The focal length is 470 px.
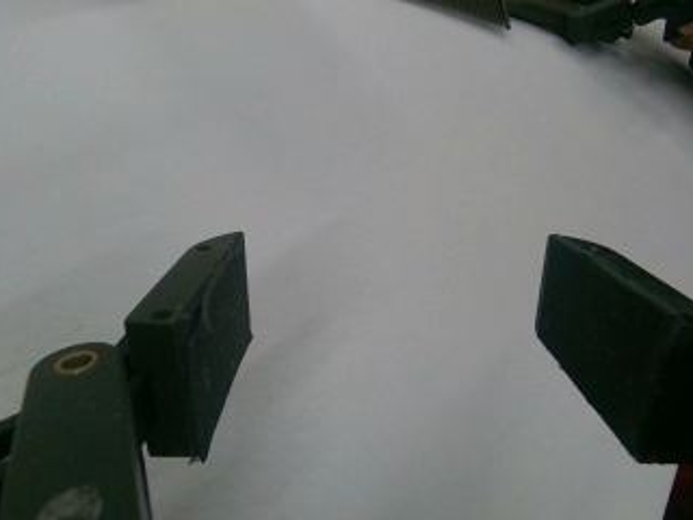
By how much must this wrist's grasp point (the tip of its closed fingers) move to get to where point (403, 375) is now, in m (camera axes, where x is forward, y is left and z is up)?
(0.054, -0.010, -0.039)

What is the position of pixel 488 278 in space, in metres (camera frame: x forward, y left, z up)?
(0.203, -0.061, -0.008)

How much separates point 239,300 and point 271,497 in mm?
68

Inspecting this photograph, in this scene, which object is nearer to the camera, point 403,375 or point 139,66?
point 403,375

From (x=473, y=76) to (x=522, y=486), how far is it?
217 mm

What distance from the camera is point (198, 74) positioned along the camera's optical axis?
7.84 inches

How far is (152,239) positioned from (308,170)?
0.07 metres

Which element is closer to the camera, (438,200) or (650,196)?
(438,200)

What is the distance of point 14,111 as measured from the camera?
161mm

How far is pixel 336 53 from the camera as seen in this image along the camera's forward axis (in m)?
0.24

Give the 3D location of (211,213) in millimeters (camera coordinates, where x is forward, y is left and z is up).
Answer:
(169, 49, 17)

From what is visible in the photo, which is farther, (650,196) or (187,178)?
(650,196)

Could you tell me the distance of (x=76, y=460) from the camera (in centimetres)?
5.2

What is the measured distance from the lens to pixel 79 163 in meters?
0.16

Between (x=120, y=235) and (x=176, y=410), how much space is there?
99mm

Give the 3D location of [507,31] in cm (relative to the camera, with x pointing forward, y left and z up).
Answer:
(31.7, -10.9, 15.5)

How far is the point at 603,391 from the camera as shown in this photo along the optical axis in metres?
0.08

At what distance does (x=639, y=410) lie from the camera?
2.94 inches

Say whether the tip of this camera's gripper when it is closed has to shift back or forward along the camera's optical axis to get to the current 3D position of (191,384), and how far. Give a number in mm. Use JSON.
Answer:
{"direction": "back", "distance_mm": 40}

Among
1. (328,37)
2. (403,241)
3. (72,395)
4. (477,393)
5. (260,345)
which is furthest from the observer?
(328,37)

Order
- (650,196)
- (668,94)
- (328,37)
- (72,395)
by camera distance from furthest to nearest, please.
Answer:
(668,94) > (650,196) > (328,37) > (72,395)

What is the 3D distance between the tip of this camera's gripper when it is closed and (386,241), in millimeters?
82

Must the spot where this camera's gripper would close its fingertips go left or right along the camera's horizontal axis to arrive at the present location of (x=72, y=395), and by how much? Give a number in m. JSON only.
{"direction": "left", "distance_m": 0.046}

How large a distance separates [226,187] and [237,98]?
0.157 feet

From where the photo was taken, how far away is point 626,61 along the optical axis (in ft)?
1.18

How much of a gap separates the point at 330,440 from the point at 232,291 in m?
0.07

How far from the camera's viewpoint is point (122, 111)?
17.6cm
